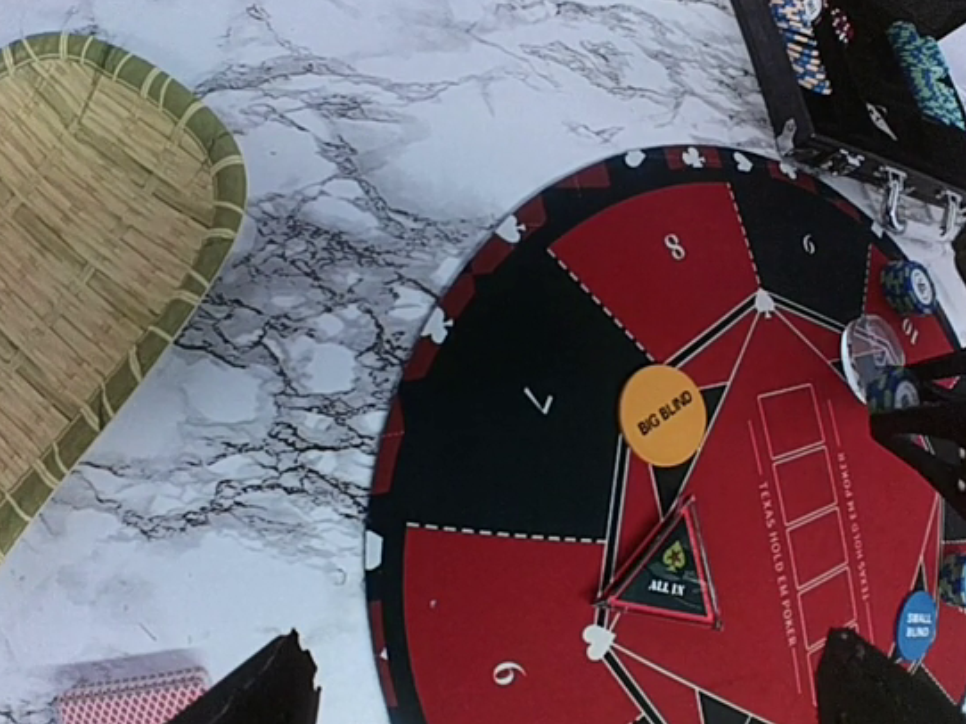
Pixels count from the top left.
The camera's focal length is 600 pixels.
Q: If the camera pans right, will the blue disc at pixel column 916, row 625 drift toward the middle of the frame?
A: yes
Q: Moving the blue disc away from the photo's centre by pulling: which side is the puller on, left or right?
A: right
